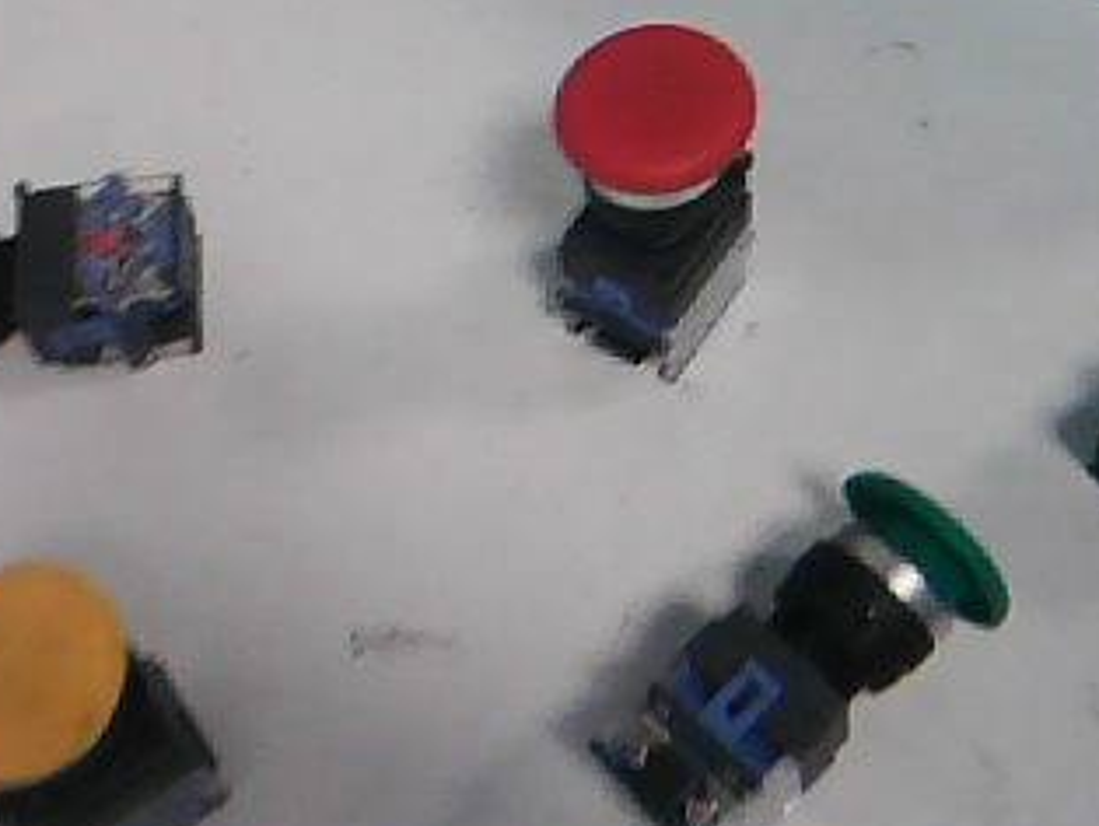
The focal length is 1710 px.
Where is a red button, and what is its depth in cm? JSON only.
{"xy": [656, 106], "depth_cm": 32.3}
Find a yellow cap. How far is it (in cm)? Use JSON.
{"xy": [19, 663], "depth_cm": 28.9}
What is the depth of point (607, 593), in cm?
35.9
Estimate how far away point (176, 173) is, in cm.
38.4
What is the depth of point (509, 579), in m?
0.363
